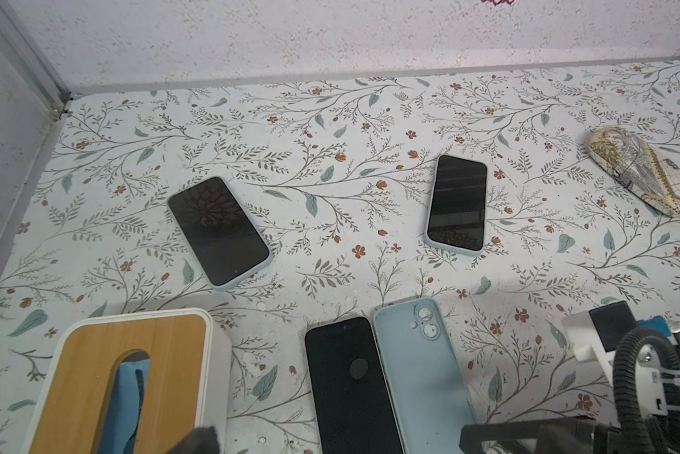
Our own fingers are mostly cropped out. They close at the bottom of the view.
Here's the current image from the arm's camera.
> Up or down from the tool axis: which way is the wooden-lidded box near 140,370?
down
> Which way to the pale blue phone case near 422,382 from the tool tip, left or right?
right
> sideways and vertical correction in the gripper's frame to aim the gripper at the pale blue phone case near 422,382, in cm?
right by 3.9, down by 17.1
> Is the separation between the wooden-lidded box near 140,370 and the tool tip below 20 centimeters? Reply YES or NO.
NO
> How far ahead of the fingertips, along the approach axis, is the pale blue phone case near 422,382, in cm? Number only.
18.2
